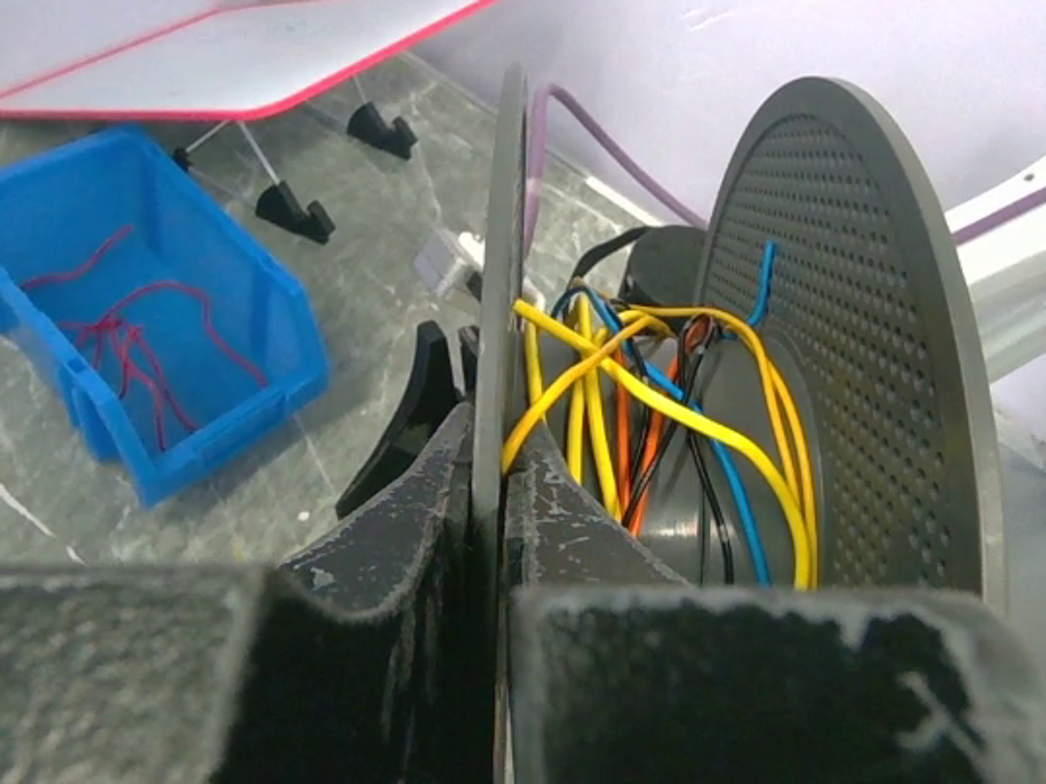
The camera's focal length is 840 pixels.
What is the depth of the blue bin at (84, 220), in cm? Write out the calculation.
Actual size ≈ 25.2 cm
Edge pixels: (17, 164), (257, 438)
Size in pixels = √((257 − 17)² + (438 − 164)²) = 364 px
Depth = focal length × actual size / size in pixels = 840 × 25.2 / 364 = 58.2 cm
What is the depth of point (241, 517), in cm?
58.2
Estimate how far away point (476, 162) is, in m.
0.885
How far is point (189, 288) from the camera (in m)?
0.679
